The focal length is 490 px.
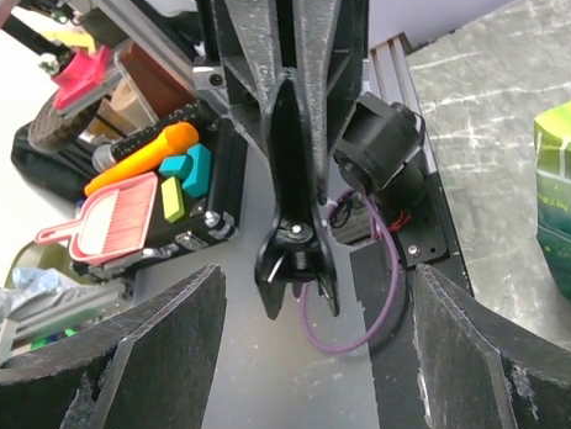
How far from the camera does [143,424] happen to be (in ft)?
0.29

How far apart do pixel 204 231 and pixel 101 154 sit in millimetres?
278

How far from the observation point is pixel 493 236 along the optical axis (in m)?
0.49

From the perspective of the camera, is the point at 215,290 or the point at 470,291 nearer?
the point at 215,290

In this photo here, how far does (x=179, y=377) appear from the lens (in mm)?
108

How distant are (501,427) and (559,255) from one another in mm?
315

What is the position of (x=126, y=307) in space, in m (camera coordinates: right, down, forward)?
(-0.244, 0.144, 0.777)

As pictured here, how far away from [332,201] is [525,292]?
274mm

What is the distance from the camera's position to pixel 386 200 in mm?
535

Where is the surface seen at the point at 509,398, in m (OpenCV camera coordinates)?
(0.031, 0.026, 0.064)

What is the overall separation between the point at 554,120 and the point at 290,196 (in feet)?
0.71

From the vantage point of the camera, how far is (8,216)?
247.4cm

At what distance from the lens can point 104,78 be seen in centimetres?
129.0

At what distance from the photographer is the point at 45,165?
2592 millimetres

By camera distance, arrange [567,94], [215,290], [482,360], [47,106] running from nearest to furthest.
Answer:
[482,360] → [215,290] → [567,94] → [47,106]

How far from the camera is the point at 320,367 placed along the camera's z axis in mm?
526

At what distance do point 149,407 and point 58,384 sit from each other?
0.099ft

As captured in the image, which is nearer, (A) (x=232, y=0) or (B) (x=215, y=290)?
(B) (x=215, y=290)

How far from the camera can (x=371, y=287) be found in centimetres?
53.7

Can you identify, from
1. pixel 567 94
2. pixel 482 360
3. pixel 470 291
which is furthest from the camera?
pixel 567 94

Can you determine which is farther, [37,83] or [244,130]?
[37,83]

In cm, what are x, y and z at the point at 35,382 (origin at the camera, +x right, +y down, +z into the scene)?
(-3.1, 2.1, 6.4)

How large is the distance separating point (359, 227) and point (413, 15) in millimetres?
347
